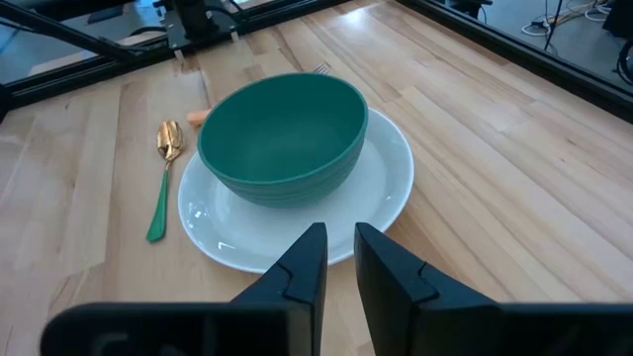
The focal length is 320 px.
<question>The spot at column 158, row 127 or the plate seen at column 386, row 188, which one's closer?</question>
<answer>The plate seen at column 386, row 188</answer>
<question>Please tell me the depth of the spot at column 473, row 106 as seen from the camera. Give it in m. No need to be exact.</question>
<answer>0.37 m</answer>
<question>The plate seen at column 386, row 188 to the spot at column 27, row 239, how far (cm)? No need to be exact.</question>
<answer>38 cm</answer>
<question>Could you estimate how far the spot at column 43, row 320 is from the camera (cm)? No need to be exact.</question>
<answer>27 cm</answer>
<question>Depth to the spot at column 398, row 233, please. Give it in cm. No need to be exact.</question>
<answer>28 cm</answer>
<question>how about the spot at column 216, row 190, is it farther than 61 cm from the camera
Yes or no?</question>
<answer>No</answer>
